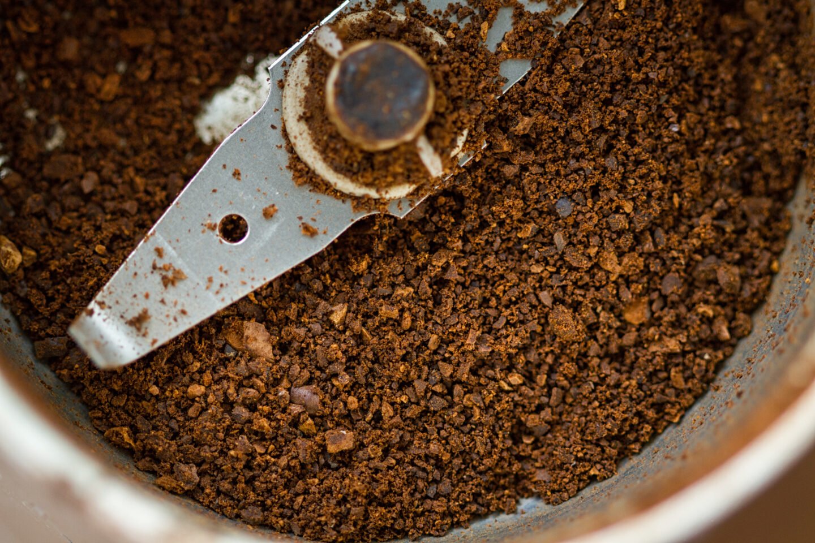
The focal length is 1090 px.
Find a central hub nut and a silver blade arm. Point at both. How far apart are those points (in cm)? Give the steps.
Central hub nut: pixel (379, 94), depth ~ 8.8 cm
Silver blade arm: pixel (199, 250), depth ~ 9.4 cm
Difference across the image ~ 2.0 cm
Depth difference = 9.4 - 8.8 = 0.6 cm
Straight-line distance = sqrt(difference across the image**2 + depth difference**2) = sqrt(2.0**2 + 0.6**2) = 2.1 cm
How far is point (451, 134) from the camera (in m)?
0.094
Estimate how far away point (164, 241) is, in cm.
9.4
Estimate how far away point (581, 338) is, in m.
0.099
